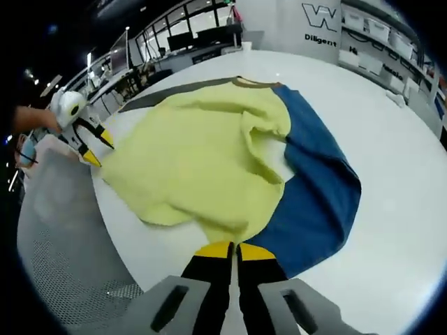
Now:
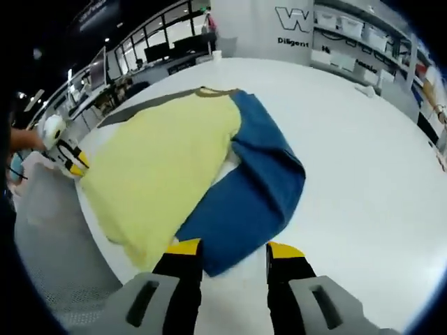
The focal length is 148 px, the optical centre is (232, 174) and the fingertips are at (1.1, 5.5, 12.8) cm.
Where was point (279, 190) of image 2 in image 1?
[340, 206]
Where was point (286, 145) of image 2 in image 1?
[341, 154]
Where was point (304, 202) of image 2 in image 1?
[359, 218]
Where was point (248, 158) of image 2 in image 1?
[304, 163]
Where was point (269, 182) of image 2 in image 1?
[329, 195]
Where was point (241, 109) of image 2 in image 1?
[287, 105]
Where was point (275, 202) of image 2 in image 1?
[336, 219]
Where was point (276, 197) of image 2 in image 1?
[337, 213]
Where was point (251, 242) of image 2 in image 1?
[310, 258]
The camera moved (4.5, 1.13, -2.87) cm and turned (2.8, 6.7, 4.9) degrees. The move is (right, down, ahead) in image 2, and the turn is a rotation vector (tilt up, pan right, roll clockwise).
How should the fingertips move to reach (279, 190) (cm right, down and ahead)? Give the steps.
Match in image 1: (340, 206)
Lens distortion: too large to triangulate
Estimated depth ≈ 16.3 cm
Right of the camera ≈ 5.5 cm
Down from the camera ≈ 1.9 cm
Offset = (right, down, depth) - fingertips = (5.5, 1.9, 16.3) - (1.1, 5.5, 12.8) = (4.4, -3.6, 3.5) cm
Between the fingers? no
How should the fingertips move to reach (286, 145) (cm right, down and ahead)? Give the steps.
Match in image 1: (341, 154)
Lens distortion: too large to triangulate
Estimated depth ≈ 19.6 cm
Right of the camera ≈ 7.6 cm
Down from the camera ≈ -4.1 cm
Offset = (right, down, depth) - fingertips = (7.6, -4.1, 19.6) - (1.1, 5.5, 12.8) = (6.5, -9.6, 6.8) cm
Between the fingers? no
